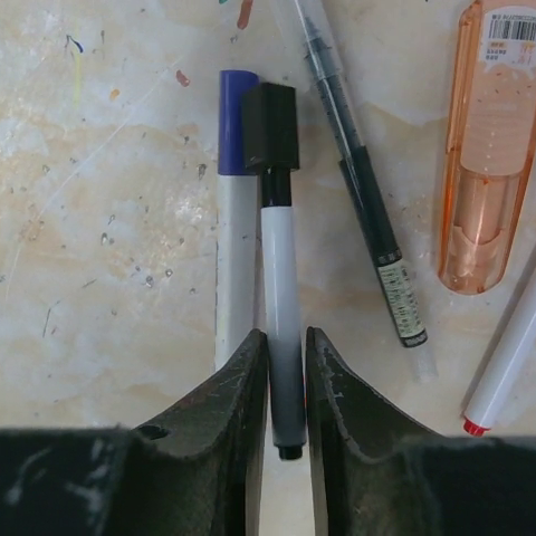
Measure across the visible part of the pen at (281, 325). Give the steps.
Physical span ~ 9.9 cm
Endpoints: (267, 82), (289, 459)
Apparent span = sqrt((289 - 267)**2 + (459 - 82)**2) = 378 px
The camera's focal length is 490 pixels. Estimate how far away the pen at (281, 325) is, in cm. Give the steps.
Distance from the camera = focal length * physical span / apparent span = 490 * 9.9 / 378 = 12.8 cm
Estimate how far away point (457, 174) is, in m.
0.142
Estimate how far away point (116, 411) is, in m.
0.181
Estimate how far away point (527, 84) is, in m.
0.132
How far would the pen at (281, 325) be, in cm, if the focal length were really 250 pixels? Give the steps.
Distance from the camera = focal length * physical span / apparent span = 250 * 9.9 / 378 = 6.5 cm
